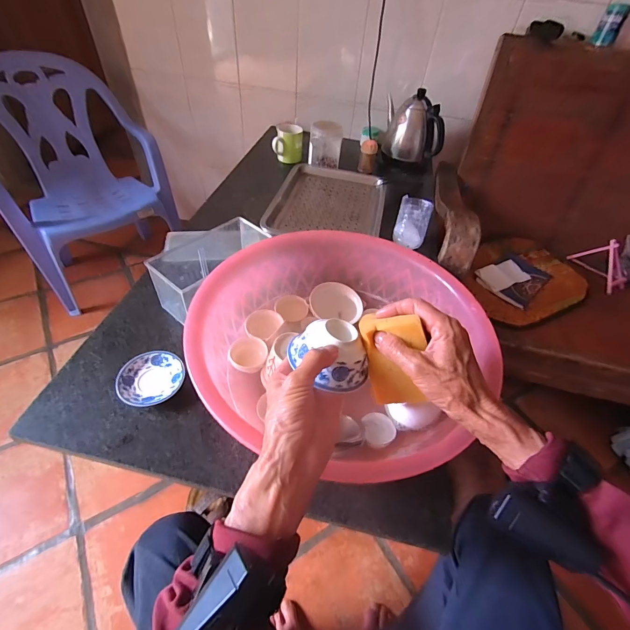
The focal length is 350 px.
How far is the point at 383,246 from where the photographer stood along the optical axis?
1.902 ft

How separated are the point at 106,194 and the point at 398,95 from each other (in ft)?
3.623

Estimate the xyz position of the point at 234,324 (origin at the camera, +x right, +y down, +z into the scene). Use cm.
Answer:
(-12.6, 1.4, 54.3)

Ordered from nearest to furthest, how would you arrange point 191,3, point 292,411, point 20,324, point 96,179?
point 292,411 < point 191,3 < point 20,324 < point 96,179

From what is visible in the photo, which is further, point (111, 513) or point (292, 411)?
point (111, 513)

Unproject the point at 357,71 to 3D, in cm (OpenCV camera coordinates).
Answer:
(13.6, -78.3, 111.5)

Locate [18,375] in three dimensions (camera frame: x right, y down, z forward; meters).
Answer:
(-0.931, 0.190, 1.089)

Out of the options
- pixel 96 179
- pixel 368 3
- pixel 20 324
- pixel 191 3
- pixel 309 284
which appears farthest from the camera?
pixel 96 179

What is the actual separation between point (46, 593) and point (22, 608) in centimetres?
4.2

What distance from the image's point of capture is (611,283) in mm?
1097

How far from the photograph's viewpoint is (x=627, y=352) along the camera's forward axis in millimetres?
1009

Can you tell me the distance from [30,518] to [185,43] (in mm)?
1472

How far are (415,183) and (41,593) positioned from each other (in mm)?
1364

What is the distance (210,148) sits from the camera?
1404mm

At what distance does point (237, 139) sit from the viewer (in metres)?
1.359

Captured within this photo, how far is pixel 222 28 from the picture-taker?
1.128m

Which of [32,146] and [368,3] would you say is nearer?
[368,3]

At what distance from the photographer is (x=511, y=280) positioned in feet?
3.355

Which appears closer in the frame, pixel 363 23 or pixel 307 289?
pixel 307 289

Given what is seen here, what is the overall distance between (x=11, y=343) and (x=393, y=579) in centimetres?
135.5

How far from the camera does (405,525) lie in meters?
0.420

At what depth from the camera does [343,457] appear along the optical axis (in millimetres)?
428

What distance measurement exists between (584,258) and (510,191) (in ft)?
1.090
